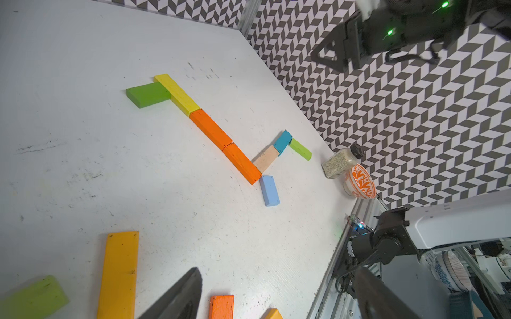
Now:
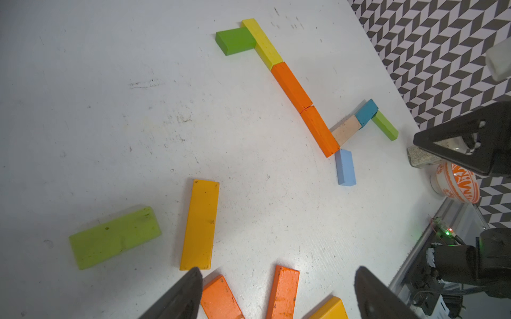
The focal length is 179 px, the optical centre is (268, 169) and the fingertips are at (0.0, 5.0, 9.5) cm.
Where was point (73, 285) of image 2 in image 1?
out of view
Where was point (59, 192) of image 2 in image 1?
out of view
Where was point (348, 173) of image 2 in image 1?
[272, 195]
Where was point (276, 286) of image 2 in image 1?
[211, 317]
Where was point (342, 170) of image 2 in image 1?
[266, 193]
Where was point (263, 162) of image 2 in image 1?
[188, 200]
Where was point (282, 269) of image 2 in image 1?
[215, 298]
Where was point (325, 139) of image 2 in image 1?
[247, 169]
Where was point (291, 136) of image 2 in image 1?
[215, 172]
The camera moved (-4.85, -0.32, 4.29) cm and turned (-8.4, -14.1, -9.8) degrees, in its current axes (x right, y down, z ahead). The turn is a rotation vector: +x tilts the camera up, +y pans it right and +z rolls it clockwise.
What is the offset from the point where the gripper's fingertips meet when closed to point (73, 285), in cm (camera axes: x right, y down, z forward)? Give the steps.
Match in image 1: out of view, so can't triangulate
Estimated depth ≈ 15.3 cm
Right of the camera ≈ -16.9 cm
Down from the camera ≈ 9.3 cm
From the fingertips = (right, down, depth) - fingertips = (-16.9, 9.3, 15.3) - (0.0, 5.0, 9.5) = (-16.9, 4.3, 5.8) cm
Between the fingers? no
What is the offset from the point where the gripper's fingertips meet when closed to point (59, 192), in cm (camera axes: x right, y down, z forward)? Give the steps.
Match in image 1: out of view, so can't triangulate
Estimated depth ≈ 16.5 cm
Right of the camera ≈ -19.5 cm
Down from the camera ≈ 2.0 cm
From the fingertips = (right, down, depth) - fingertips = (-19.5, 2.0, 16.5) - (0.0, 5.0, 9.5) = (-19.5, -3.0, 7.0) cm
Between the fingers? no
